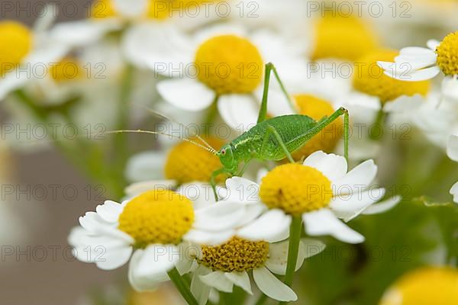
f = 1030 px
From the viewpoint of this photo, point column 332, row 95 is 122 millimeters away.
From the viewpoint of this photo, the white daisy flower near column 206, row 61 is 124 millimeters away.
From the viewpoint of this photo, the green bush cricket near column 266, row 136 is 112 millimeters away.
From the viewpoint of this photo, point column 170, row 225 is 98 millimeters away.
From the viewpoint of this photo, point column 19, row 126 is 146 millimeters away.
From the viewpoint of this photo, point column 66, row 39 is 134 millimeters away.
